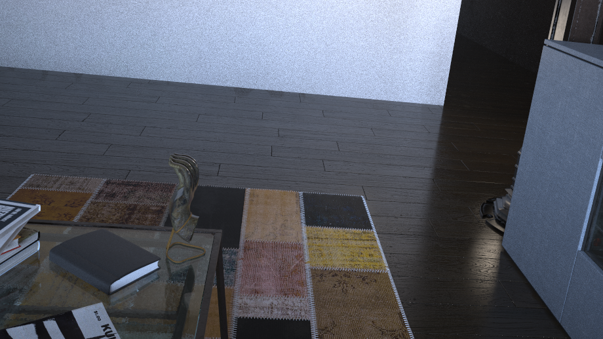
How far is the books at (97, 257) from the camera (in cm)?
116.6
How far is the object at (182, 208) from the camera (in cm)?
121.7
